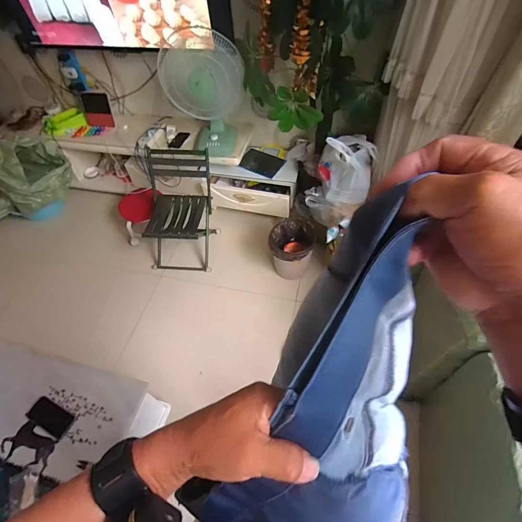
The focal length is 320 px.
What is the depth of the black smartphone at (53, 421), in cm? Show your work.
Edge pixels: (32, 405), (68, 430)
Actual span across the line of sight: about 14.8 cm
Span in pixels = sqrt((68 - 32)^2 + (430 - 405)^2) = 44 px
Depth = focal length * actual span / span in pixels = 320 * 14.8 / 44 = 107.6 cm
